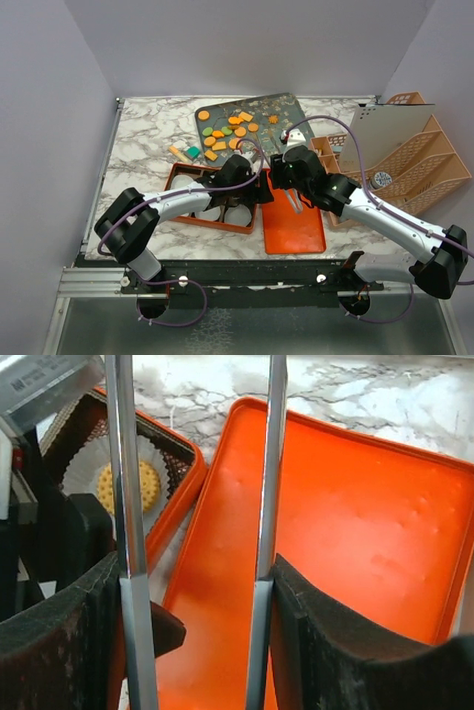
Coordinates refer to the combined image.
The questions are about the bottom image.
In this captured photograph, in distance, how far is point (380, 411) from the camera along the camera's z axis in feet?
1.121

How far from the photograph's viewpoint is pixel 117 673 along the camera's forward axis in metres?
0.121

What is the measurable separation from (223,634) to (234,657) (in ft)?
0.062

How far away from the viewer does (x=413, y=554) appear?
1.089ft

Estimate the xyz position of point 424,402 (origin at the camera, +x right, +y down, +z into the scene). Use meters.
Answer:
(0.149, -0.103, 0.341)

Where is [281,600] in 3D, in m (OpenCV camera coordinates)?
(0.011, 0.016, 0.106)

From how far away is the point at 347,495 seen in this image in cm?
33.6

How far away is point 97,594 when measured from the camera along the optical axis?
4.13 inches

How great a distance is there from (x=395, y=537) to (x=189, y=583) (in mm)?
161

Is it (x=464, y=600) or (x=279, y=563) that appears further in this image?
(x=464, y=600)

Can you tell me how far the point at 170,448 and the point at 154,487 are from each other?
0.109 ft

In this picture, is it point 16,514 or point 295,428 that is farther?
point 295,428

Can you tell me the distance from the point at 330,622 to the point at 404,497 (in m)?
0.273

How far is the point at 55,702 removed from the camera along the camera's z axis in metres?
0.075

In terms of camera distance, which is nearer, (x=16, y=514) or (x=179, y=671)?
(x=16, y=514)

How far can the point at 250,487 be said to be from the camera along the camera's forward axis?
0.339 meters

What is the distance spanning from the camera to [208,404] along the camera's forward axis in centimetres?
34.6
